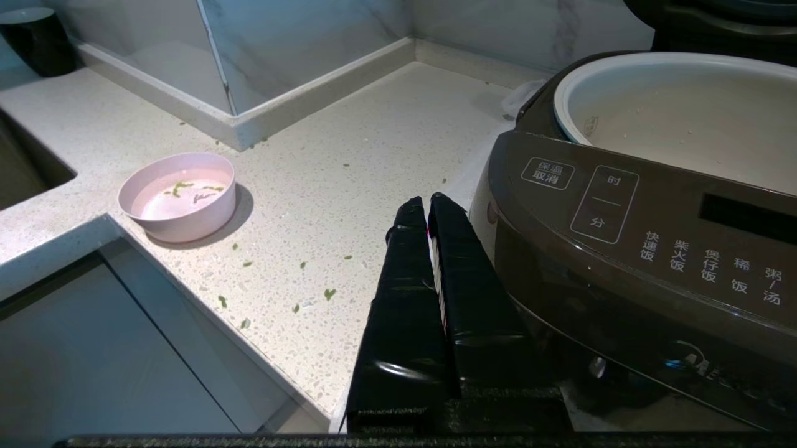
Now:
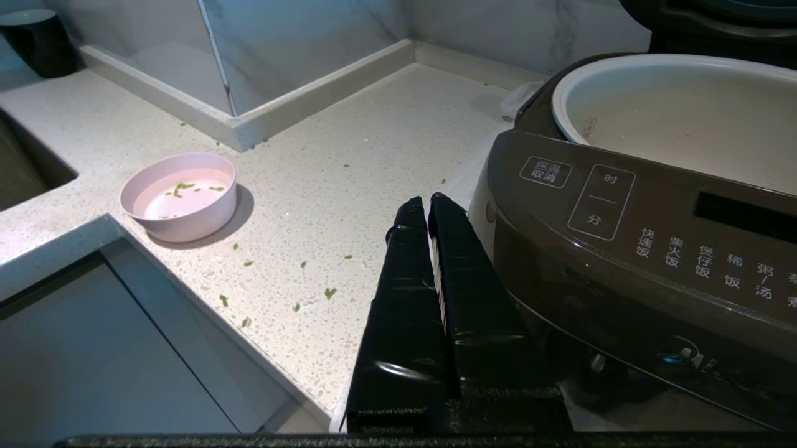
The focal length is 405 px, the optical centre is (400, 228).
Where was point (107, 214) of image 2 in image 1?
[105, 214]
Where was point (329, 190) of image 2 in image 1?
[329, 189]
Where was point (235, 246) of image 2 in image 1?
[234, 247]
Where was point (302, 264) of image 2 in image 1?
[302, 264]
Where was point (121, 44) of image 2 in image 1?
[120, 43]
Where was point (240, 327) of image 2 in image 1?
[239, 328]
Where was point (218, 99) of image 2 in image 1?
[218, 98]
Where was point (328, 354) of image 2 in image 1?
[327, 355]
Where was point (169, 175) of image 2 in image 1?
[167, 175]
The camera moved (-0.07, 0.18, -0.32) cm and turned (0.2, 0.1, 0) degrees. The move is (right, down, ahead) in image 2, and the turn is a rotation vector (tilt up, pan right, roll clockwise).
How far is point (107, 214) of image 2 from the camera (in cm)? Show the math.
Match in image 1: (105, 214)
Lens distortion: small
Corrected for the turn = (105, 214) rotated by (-0.2, -0.1, 0) degrees = (104, 215)
Parallax in x = 104 - 107 = -3 px, too small to triangulate
Depth by eye ≈ 47.8 cm
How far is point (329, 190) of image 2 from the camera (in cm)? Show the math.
Match in image 1: (329, 189)
Lens distortion: small
Corrected for the turn = (329, 189) rotated by (-0.2, -0.1, 0) degrees = (328, 190)
Parallax in x = 328 - 329 = -1 px, too small to triangulate
Depth by eye ≈ 50.6 cm
